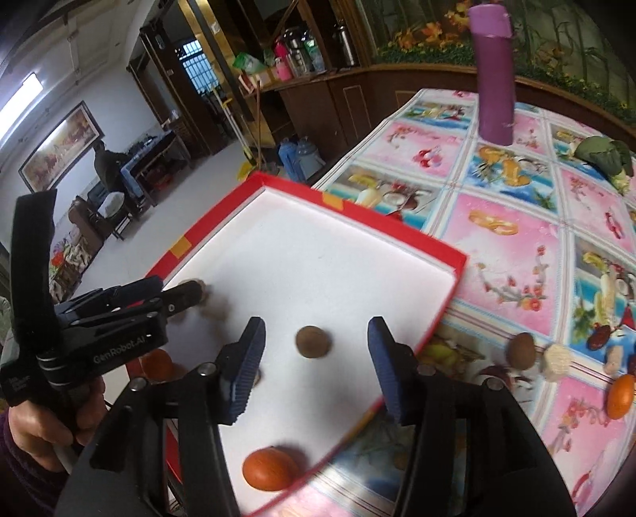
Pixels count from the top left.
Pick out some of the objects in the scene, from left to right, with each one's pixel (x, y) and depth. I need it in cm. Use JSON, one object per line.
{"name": "orange tomato", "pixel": [157, 365], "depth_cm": 16.7}
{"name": "pink bottle", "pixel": [284, 73], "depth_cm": 127.5}

